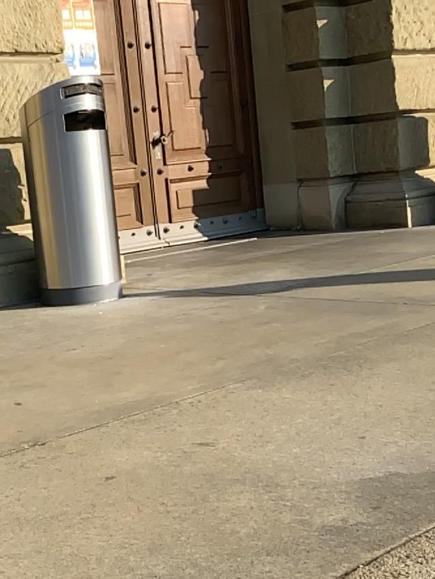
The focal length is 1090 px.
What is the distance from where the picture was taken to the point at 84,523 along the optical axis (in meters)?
2.57

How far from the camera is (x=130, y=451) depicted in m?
3.10

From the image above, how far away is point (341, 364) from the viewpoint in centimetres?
401

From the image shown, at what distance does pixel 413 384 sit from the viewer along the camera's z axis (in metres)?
3.65

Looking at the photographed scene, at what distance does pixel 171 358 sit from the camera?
13.8 ft

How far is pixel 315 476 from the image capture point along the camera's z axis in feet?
9.09

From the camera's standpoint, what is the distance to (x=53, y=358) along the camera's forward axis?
432cm
